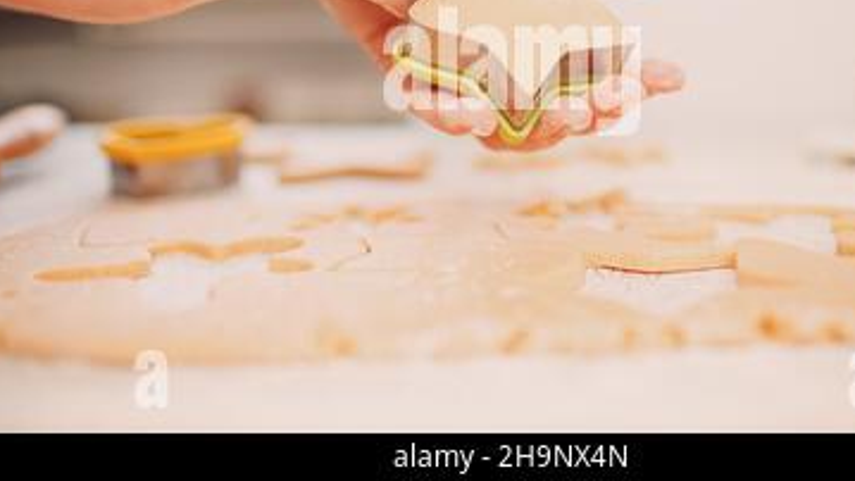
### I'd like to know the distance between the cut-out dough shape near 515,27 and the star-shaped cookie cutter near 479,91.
about 2.3 cm

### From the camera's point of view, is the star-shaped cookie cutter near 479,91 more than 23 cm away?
yes

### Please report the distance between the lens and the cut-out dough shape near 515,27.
about 46.7 cm

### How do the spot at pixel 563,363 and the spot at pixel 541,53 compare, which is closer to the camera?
the spot at pixel 563,363

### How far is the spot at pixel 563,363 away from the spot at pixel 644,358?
about 2.0 cm

